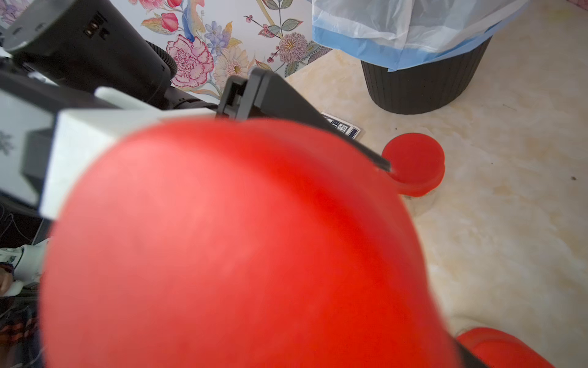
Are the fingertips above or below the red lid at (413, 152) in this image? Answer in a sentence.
In the image, the fingertips are below the red lid at (413, 152).
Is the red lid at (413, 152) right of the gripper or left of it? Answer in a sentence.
The lateral correction needed for the red lid at (413, 152) is to the right.
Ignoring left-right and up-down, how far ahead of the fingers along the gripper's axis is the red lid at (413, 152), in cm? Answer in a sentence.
The red lid at (413, 152) lies ahead of the gripper tips, along the gripper axis, by 16.9 cm.
